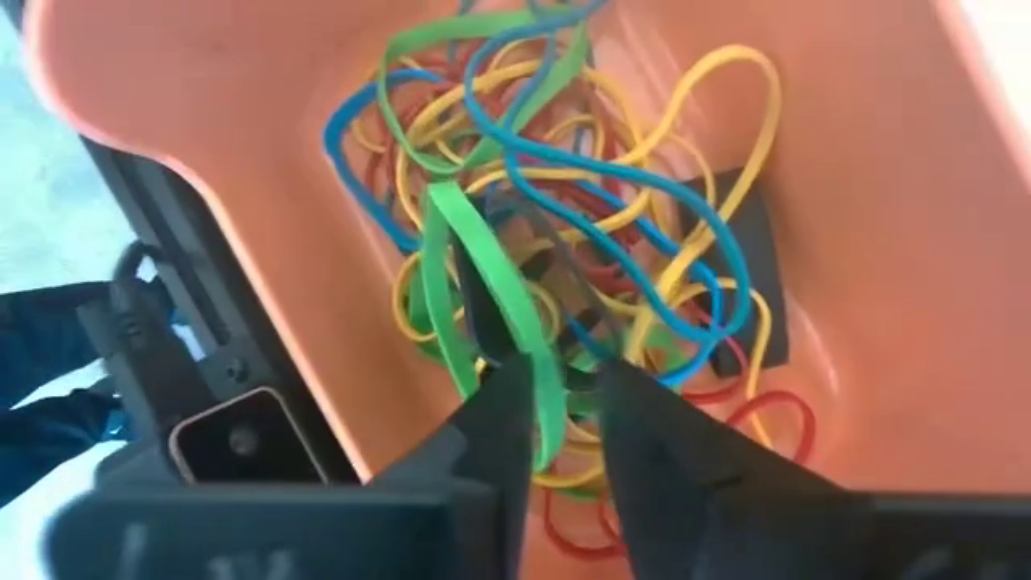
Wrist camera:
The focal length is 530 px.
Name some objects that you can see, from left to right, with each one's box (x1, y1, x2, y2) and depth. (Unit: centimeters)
1. orange plastic bin: [26, 0, 1031, 491]; 10.4 cm
2. blue rubber band: [322, 69, 443, 255]; 16.3 cm
3. yellow rubber band: [391, 251, 561, 343]; 13.0 cm
4. red rubber band: [543, 488, 623, 562]; 16.8 cm
5. red rubber band: [727, 392, 817, 464]; 15.7 cm

